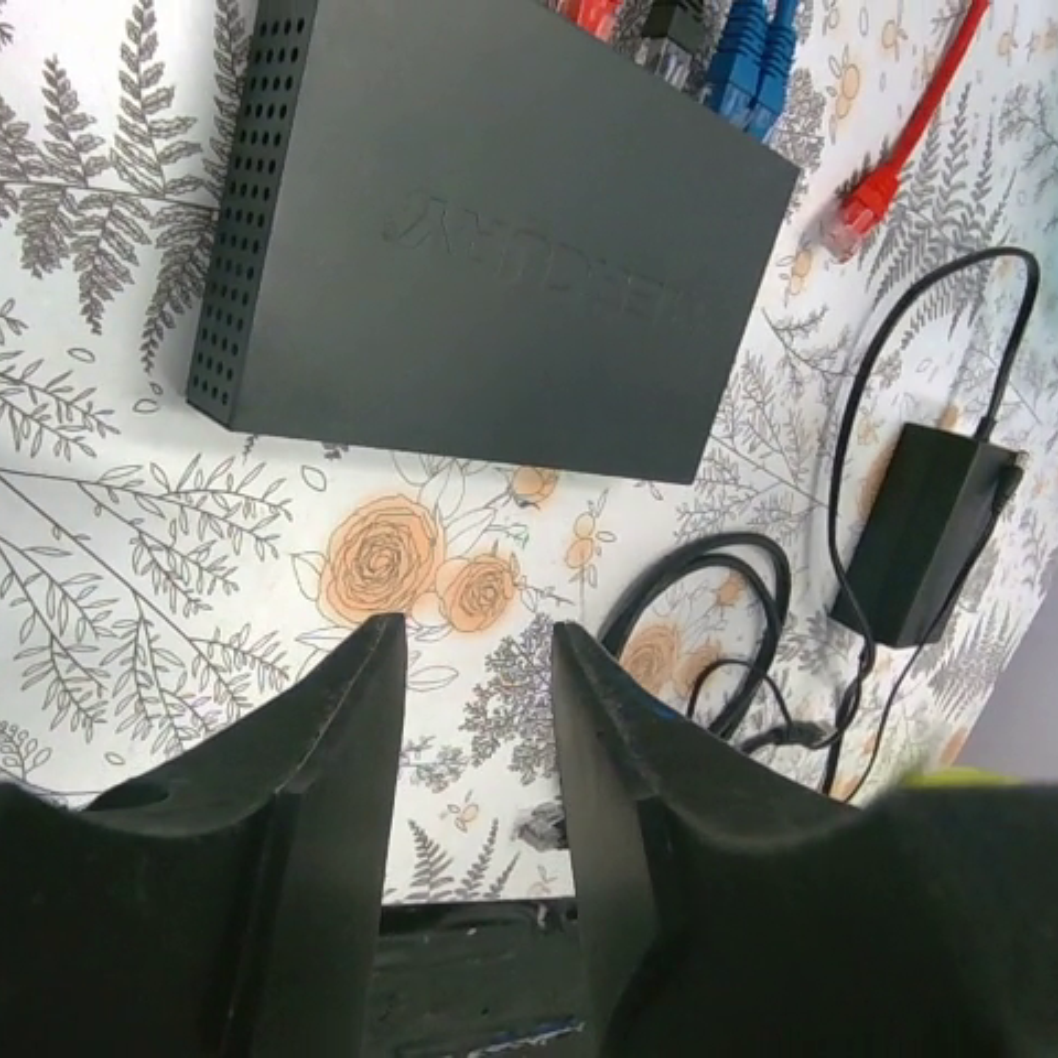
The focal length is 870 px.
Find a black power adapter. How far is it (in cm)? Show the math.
Position in the image: (948, 486)
Endpoints: (885, 645), (968, 437)
Apparent span = √((968 − 885)² + (645 − 437)²) = 224 px
True span ≈ 10.4 cm
Distance from the camera = focal length × true span / apparent span = 870 × 10.4 / 224 = 40.4 cm
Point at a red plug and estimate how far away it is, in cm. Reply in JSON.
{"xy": [865, 203], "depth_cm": 30.6}
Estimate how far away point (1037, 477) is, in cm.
56.1
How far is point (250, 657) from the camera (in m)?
0.22
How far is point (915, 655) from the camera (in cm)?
53.3
